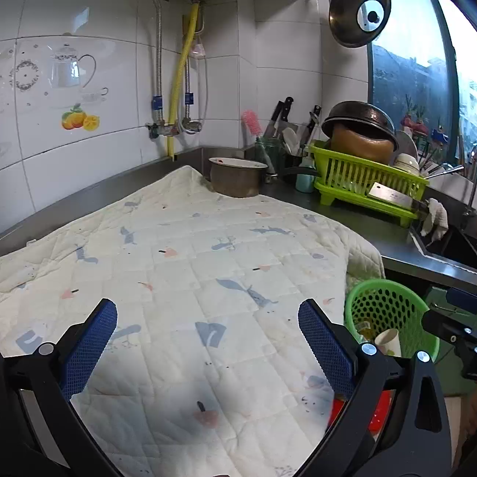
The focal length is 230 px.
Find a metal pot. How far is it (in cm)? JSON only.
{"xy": [237, 176], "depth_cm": 62.8}
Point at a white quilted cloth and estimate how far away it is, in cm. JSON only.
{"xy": [168, 278], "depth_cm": 36.7}
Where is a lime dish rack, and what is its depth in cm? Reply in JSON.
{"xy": [367, 180], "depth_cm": 53.5}
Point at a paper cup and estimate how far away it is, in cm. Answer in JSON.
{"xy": [389, 341], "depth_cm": 37.2}
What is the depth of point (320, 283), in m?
0.343
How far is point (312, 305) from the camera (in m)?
0.097
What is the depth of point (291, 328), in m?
0.273
